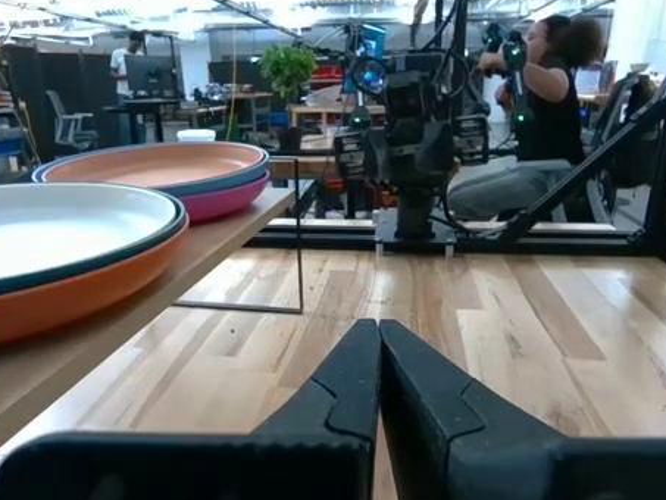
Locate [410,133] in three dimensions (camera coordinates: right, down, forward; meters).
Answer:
(0.093, -0.138, 0.566)

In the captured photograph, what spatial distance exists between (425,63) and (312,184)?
1561 mm

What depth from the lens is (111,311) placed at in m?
0.230

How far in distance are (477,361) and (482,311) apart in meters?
0.110

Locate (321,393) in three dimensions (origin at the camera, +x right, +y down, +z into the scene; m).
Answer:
(-0.002, 0.021, 0.069)

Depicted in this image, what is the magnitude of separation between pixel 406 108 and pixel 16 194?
407mm

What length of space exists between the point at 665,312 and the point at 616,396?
20.5cm

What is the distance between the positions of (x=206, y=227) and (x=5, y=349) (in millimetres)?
190

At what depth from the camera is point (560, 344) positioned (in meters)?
0.470

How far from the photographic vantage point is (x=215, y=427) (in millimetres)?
373

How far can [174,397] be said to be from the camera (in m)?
0.410

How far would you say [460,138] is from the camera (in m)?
0.568

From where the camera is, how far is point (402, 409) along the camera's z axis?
0.257ft

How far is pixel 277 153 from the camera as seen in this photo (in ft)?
6.155

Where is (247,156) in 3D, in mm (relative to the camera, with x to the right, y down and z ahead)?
(-83, -91, 469)

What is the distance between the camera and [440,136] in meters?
0.542

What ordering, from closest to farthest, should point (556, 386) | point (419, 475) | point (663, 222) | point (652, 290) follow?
point (419, 475)
point (556, 386)
point (652, 290)
point (663, 222)

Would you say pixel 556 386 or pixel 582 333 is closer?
pixel 556 386

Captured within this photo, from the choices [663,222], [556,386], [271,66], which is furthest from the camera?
[271,66]

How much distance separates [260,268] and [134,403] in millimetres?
320

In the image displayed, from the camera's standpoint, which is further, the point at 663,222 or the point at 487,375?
the point at 663,222

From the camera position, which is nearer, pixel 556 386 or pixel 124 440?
pixel 124 440

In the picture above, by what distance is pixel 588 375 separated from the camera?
0.419 m
